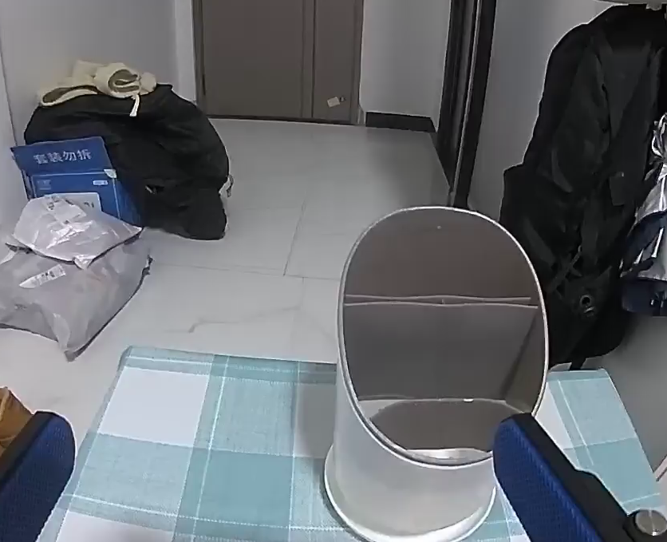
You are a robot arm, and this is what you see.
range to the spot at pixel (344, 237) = 1.472 meters
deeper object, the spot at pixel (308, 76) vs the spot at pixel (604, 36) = the spot at pixel (308, 76)
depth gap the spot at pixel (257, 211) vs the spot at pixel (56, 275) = 0.599 meters
